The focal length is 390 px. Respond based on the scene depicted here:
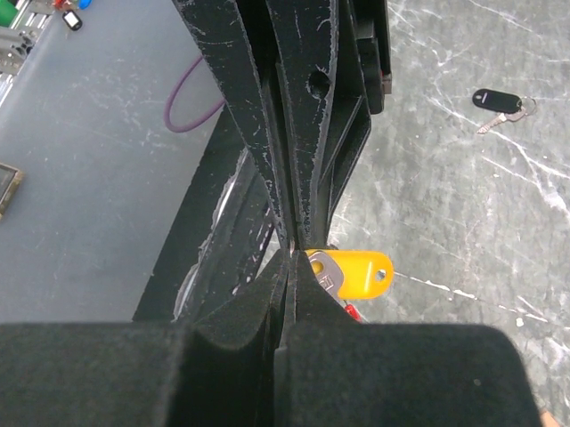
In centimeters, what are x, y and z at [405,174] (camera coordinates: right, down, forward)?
(12.9, -4.1, 40.6)

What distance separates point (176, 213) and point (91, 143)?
183mm

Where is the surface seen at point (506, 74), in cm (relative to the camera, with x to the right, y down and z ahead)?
(24.1, -15.2, 40.5)

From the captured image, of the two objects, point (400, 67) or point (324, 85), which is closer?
point (324, 85)

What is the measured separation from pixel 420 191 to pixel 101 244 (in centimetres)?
38.3

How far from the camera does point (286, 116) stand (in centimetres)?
14.3

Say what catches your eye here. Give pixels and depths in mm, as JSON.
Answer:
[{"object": "black key", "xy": [498, 100], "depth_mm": 398}, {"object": "yellow key", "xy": [353, 271], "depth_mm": 165}]

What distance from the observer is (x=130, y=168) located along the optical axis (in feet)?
1.669

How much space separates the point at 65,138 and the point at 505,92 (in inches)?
22.45

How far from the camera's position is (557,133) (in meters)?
0.373

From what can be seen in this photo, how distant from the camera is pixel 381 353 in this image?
0.031 metres

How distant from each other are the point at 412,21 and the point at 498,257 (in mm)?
297

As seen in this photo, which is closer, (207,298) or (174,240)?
(207,298)

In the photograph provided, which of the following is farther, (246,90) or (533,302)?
(533,302)

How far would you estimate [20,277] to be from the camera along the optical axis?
51.1cm

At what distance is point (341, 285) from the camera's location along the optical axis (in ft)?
0.532

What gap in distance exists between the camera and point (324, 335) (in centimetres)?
3.3

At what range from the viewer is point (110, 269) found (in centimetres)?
47.2
